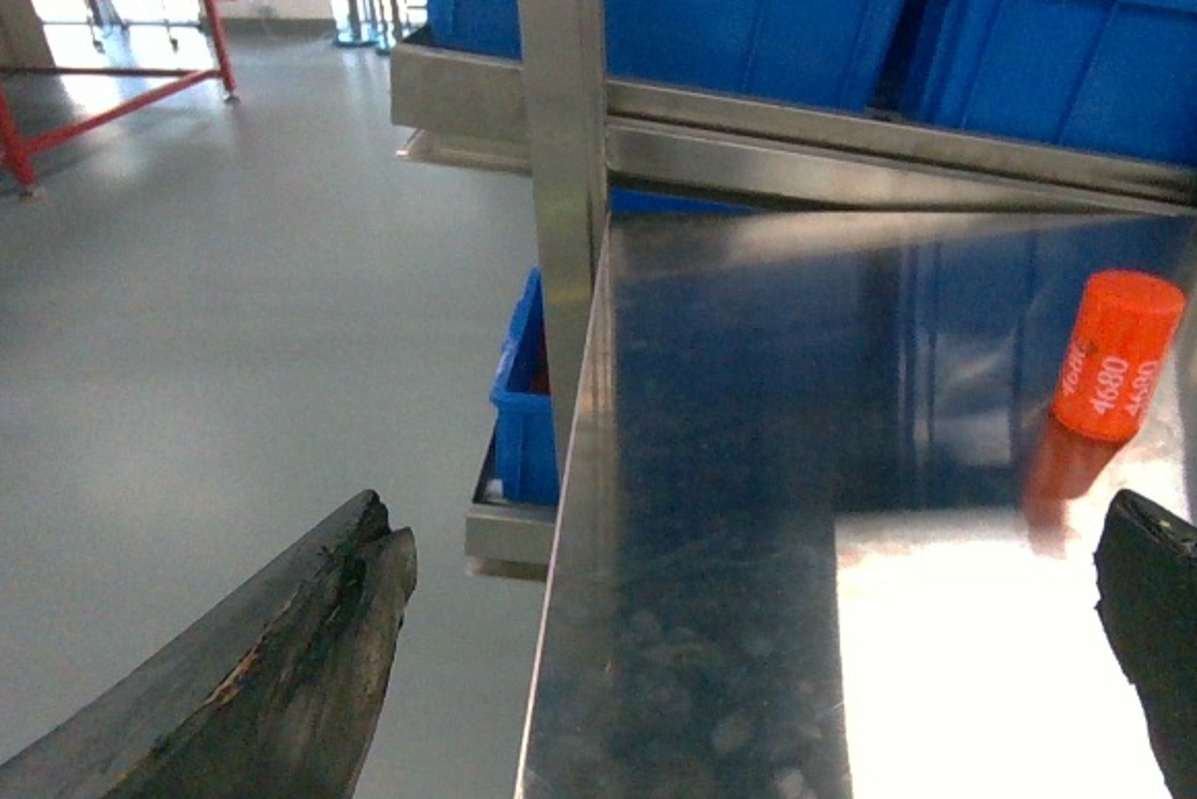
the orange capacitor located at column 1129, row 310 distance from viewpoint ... 0.419 m.
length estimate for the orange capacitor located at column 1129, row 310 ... 0.091 m.
